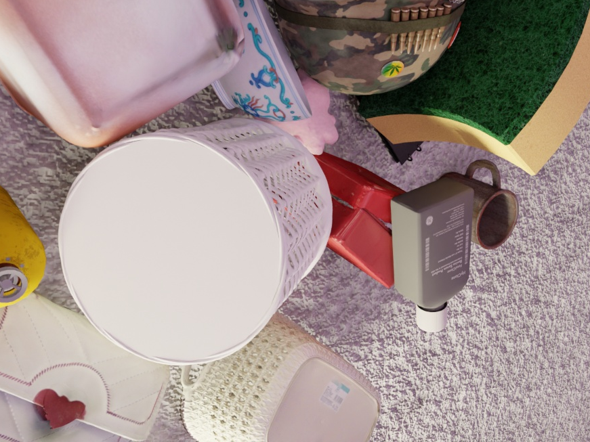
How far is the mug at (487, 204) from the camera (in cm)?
90.9
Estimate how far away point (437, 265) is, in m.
0.675
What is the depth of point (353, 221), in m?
0.673
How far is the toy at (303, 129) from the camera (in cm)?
70.7
